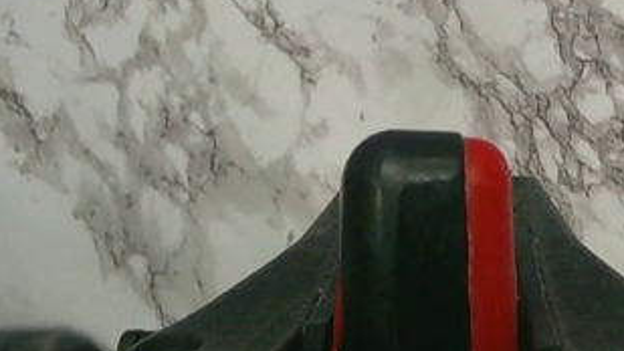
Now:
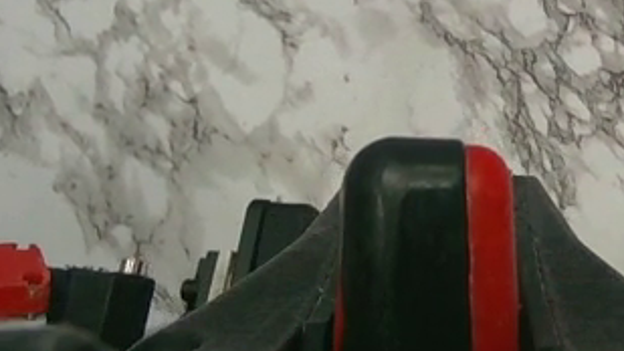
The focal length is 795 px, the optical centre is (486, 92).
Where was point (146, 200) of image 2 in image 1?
[162, 231]
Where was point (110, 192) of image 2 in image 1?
[127, 221]
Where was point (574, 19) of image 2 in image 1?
[589, 65]
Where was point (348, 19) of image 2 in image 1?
[366, 56]
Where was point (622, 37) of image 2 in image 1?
out of view
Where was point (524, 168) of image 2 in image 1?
hidden
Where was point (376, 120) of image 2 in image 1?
hidden
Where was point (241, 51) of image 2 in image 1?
[260, 85]
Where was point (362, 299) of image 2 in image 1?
on the gripper
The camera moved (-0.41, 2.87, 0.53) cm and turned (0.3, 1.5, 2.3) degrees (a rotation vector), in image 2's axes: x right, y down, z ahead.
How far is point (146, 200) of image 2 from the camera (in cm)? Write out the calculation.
Same point in image 1: (162, 231)
Lens distortion: small
With the camera's turn undone = (162, 231) rotated by (-0.3, -1.5, -2.3) degrees = (143, 250)
Parallax in y = 250 − 200 = 50 px
Pixels from centre = 250 − 92 = 158 px
Depth = (focal length × move down − pixels from centre × move ahead) / parallax = (795 × 2.87 − 158 × 0.53) / 50 = (2281.65 − 83.74) / 50 = 2197.91 / 50 = 44.0 cm
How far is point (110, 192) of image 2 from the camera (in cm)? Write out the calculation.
Same point in image 1: (127, 221)
Lens distortion: small
With the camera's turn undone = (127, 221) rotated by (-0.3, -1.5, -2.3) degrees = (107, 242)
Parallax in y = 242 − 192 = 50 px
Pixels from centre = 242 − 92 = 150 px
Depth = (focal length × move down − pixels from centre × move ahead) / parallax = (795 × 2.87 − 150 × 0.53) / 50 = (2281.65 − 79.5) / 50 = 2202.15 / 50 = 44.0 cm
